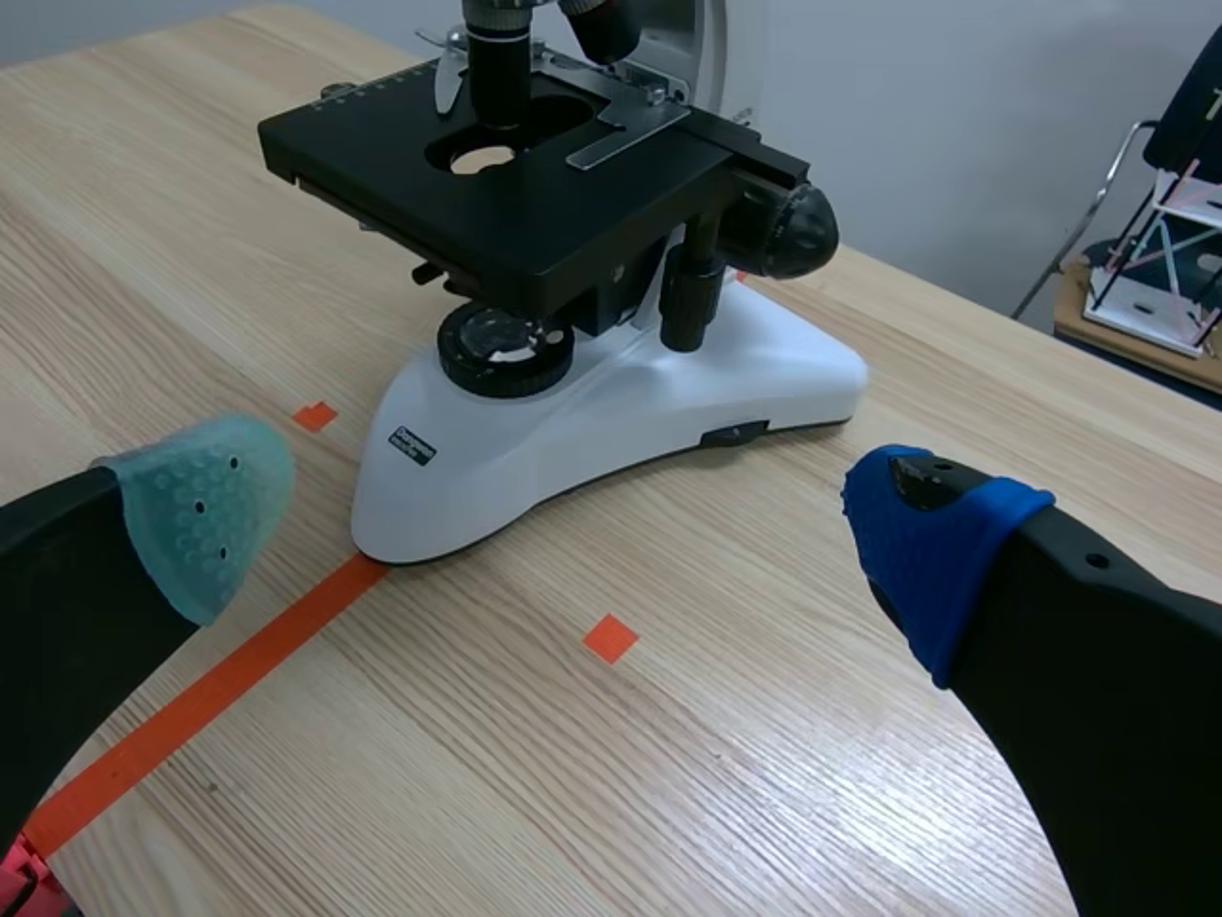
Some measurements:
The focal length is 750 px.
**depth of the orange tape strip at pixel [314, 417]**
Roughly 16.8 in.

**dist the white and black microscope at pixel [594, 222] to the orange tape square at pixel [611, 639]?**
Roughly 7.7 in.

